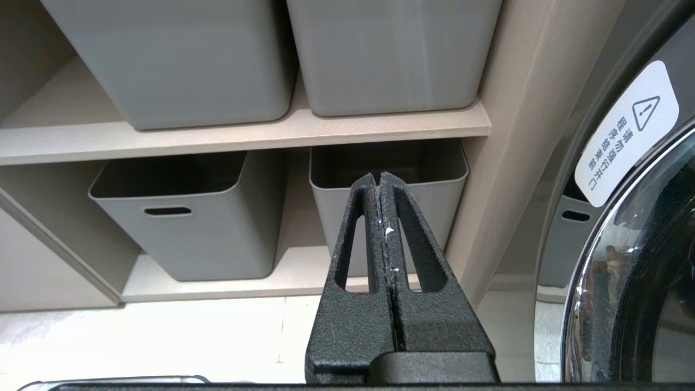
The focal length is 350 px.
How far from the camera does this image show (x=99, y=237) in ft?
2.33

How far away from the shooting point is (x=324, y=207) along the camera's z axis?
0.58 meters

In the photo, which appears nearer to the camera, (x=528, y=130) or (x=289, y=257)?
(x=528, y=130)

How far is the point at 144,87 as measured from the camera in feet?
1.42

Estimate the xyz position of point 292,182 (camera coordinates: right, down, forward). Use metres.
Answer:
(-0.150, -0.045, 0.963)

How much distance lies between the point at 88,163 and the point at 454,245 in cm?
73.9

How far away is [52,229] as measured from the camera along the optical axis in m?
0.60

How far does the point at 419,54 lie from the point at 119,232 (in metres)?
0.74

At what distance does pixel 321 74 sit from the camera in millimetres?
426

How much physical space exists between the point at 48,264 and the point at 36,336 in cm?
26.1

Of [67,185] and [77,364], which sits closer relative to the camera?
[67,185]

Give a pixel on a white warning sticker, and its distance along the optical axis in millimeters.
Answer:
(627,132), 221 millimeters

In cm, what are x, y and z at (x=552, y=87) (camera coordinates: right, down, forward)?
(20.8, -11.3, 34.7)

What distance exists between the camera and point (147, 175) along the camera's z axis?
0.70 m

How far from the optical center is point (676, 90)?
18.9 cm

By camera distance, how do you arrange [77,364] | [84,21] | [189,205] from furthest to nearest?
[77,364] → [189,205] → [84,21]

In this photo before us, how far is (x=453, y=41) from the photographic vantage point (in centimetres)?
39.1

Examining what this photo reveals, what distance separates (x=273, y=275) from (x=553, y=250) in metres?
0.60

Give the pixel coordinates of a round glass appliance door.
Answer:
(630, 272)
